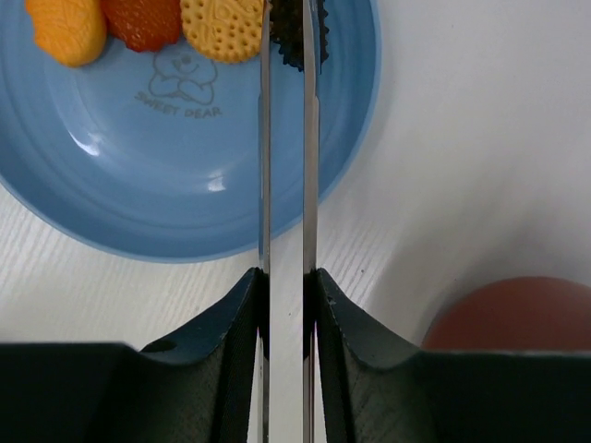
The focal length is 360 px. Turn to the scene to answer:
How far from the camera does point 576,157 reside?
0.220 meters

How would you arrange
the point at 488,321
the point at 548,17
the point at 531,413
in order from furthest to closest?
the point at 548,17 > the point at 488,321 > the point at 531,413

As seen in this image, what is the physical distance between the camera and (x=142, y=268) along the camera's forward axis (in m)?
0.204

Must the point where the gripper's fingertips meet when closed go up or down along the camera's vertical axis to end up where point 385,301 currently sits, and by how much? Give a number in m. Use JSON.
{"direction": "down", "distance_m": 0.027}

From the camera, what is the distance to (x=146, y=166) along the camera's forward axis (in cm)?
19.2

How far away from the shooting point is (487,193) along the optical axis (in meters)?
0.218

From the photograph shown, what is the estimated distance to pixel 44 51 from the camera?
0.167 m

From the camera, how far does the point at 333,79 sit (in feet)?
0.632

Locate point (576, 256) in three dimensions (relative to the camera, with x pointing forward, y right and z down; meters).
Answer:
(0.231, 0.182, 0.020)

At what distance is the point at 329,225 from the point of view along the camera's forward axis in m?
0.211

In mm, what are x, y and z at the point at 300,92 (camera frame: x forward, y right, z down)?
(194, 3, -71)

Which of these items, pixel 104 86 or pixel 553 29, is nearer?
pixel 104 86

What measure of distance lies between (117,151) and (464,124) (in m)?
0.195

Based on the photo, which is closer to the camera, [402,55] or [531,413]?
[531,413]

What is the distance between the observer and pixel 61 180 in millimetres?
185

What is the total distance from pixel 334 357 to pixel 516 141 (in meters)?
0.199

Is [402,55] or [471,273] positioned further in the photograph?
[471,273]

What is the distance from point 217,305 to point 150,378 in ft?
0.206

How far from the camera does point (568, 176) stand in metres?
0.222

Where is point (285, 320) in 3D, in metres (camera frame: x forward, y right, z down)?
(0.217, -0.006, 0.058)

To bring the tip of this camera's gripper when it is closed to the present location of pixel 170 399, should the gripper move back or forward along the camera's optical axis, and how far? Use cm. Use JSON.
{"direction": "back", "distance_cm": 10.2}

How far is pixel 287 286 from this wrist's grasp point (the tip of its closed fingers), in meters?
0.067

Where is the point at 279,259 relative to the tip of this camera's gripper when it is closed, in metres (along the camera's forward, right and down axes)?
(0.062, -0.006, 0.000)

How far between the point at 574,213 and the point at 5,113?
32.7 cm

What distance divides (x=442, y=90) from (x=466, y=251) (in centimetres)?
9.7

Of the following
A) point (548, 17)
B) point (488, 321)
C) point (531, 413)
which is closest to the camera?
point (531, 413)

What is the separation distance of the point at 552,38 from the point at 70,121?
27.2 cm
